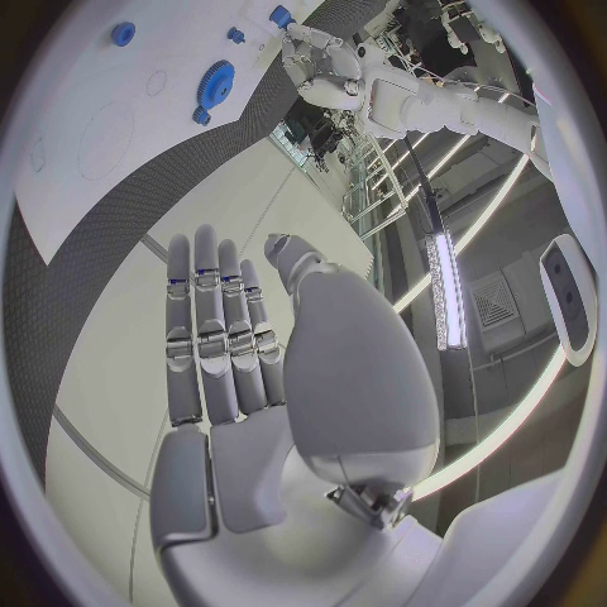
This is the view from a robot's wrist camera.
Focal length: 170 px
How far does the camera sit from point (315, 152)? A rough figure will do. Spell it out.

fifty-eight inches

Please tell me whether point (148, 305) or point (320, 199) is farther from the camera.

point (320, 199)

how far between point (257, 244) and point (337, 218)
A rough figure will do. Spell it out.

twenty-five inches

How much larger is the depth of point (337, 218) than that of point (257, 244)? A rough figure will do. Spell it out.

eight inches

